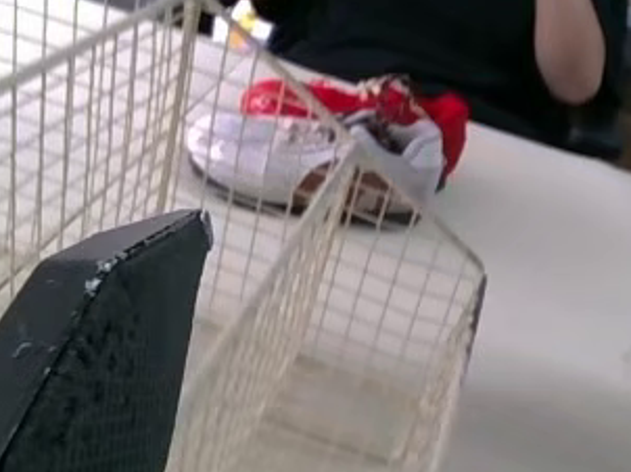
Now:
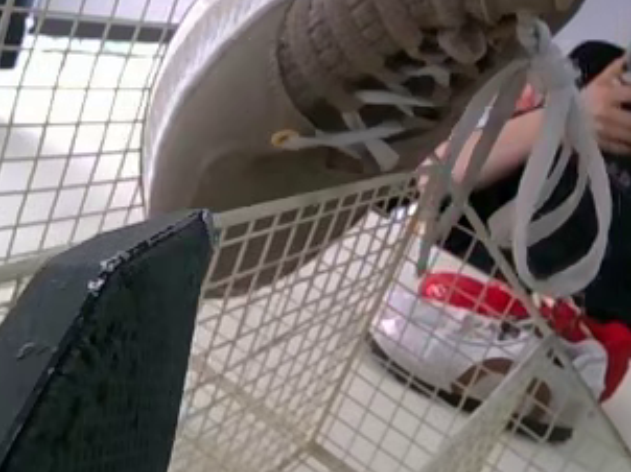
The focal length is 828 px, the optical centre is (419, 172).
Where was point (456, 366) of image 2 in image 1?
[293, 177]
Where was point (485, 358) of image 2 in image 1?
[320, 163]
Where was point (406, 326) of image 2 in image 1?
[239, 150]
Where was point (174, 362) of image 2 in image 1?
on the gripper
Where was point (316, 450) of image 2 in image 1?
hidden
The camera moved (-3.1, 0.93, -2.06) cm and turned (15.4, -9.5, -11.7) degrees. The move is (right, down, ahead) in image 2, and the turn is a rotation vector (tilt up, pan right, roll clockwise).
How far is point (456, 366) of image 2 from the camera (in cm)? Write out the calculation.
In image 1: (293, 177)
Lens distortion: small
With the camera's turn undone = (293, 177) rotated by (-15.4, 9.5, 11.7) degrees = (408, 390)
Shift in x = 408 - 456 = -48 px
Pixels from centre = 408 - 419 = -11 px
Depth = (focal length · move right - pixels from centre · move ahead) / shift = (828 · (-3.1) - (-11) · (-2.06)) / (-48) = (-2566.8 - 22.66) / (-48) = -2589.46 / (-48) = 53.9 cm
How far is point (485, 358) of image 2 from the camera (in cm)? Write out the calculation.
In image 1: (320, 163)
Lens distortion: small
With the camera's turn undone = (320, 163) rotated by (-15.4, 9.5, 11.7) degrees = (437, 382)
Shift in x = 437 - 485 = -48 px
Pixels from centre = 437 - 419 = 18 px
Depth = (focal length · move right - pixels from centre · move ahead) / shift = (828 · (-3.1) - 18 · (-2.06)) / (-48) = (-2566.8 - (-37.08)) / (-48) = -2529.72 / (-48) = 52.7 cm
